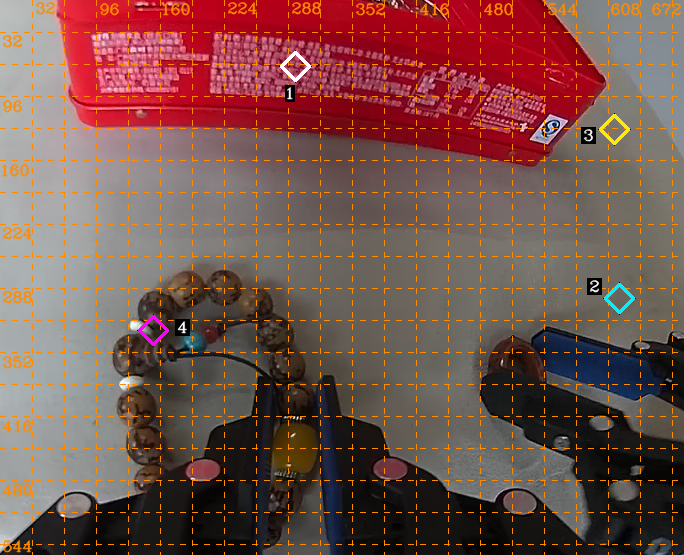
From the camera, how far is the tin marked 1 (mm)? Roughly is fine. 142 mm
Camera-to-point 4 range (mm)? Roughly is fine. 118 mm
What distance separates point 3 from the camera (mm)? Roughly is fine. 302 mm
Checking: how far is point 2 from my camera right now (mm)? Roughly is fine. 198 mm
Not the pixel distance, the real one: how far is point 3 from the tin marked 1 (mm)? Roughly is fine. 312 mm
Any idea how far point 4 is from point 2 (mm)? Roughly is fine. 227 mm
